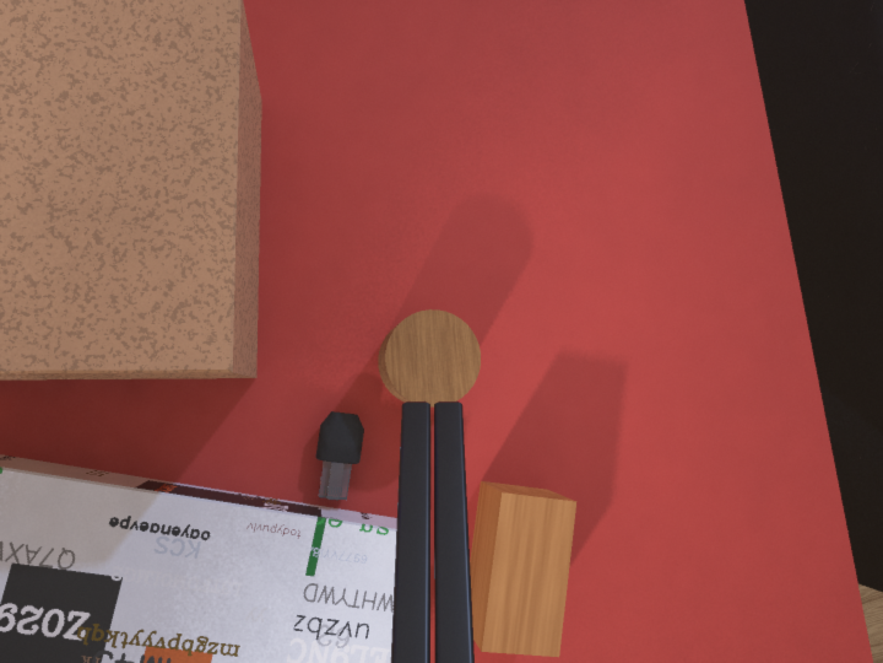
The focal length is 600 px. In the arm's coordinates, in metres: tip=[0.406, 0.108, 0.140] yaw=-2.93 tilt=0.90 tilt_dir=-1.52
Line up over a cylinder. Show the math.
Cylinder: pixel (429, 357)
Going straight down, the gripper lands at: (375, 403)
Offset right in the image ≈ 0.019 m
Offset up in the image ≈ 0.018 m
Image right, in the arm's axes = (cos(yaw), sin(yaw)) = (cos(-2.93), sin(-2.93)) = (-0.978, -0.210)
Image up, in the arm's axes = (-sin(yaw), cos(yaw)) = (0.210, -0.978)
Move = offset right × image right + offset up × image up = 0.019 × (-0.978, -0.210) + 0.018 × (0.210, -0.978) = (-0.015, -0.022) m
Goal = tip + move = (0.406, 0.108) + (-0.015, -0.022) = (0.391, 0.086) m
Distance to move = √((-0.015)² + (-0.022)²) = 0.027 m
Lined up to begin with (within 0.02 m)? 0.027 ≥ 0.02, so no
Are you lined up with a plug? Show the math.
Plug: pixel (339, 452)
Going straight down, the gripper lands at: (375, 403)
Offset right in the image ≈ -0.015 m
Offset up in the image ≈ -0.019 m
Image right, in the arm's axes = (cos(yaw), sin(yaw)) = (cos(-2.93), sin(-2.93)) = (-0.978, -0.210)
Image up, in the arm's axes = (-sin(yaw), cos(yaw)) = (0.210, -0.978)
Move = offset right × image right + offset up × image up = -0.015 × (-0.978, -0.210) + (-0.019) × (0.210, -0.978) = (0.011, 0.022) m
Goal = tip + move = (0.406, 0.108) + (0.011, 0.022) = (0.417, 0.130) m
Distance to move = √(0.011² + 0.022²) = 0.025 m
Lined up (within 0.02 m)? 0.025 ≥ 0.02, so no
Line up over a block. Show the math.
Block: pixel (520, 569)
Going straight down, the gripper lands at: (375, 403)
Offset right in the image ≈ 0.055 m
Offset up in the image ≈ -0.065 m
Image right, in the arm's axes = (cos(yaw), sin(yaw)) = (cos(-2.93), sin(-2.93)) = (-0.978, -0.210)
Image up, in the arm's axes = (-sin(yaw), cos(yaw)) = (0.210, -0.978)
Move = offset right × image right + offset up × image up = 0.055 × (-0.978, -0.210) + (-0.065) × (0.210, -0.978) = (-0.067, 0.052) m
Goal = tip + move = (0.406, 0.108) + (-0.067, 0.052) = (0.339, 0.160) m
Distance to move = √((-0.067)² + 0.052²) = 0.085 m
Lined up to begin with (within 0.02 m)? 0.085 ≥ 0.02, so no
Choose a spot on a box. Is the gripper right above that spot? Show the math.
Box: pixel (128, 190)
Going straight down, the gripper lands at: (375, 403)
Offset right in the image ≈ -0.081 m
Offset up in the image ≈ 0.065 m
Image right, in the arm's axes = (cos(yaw), sin(yaw)) = (cos(-2.93), sin(-2.93)) = (-0.978, -0.210)
Image up, in the arm's axes = (-sin(yaw), cos(yaw)) = (0.210, -0.978)
Move = offset right × image right + offset up × image up = -0.081 × (-0.978, -0.210) + 0.065 × (0.210, -0.978) = (0.093, -0.047) m
Goal = tip + move = (0.406, 0.108) + (0.093, -0.047) = (0.499, 0.061) m
Distance to move = √(0.093² + (-0.047)²) = 0.104 m
Lined up (within 0.02 m)? 0.104 ≥ 0.02, so no
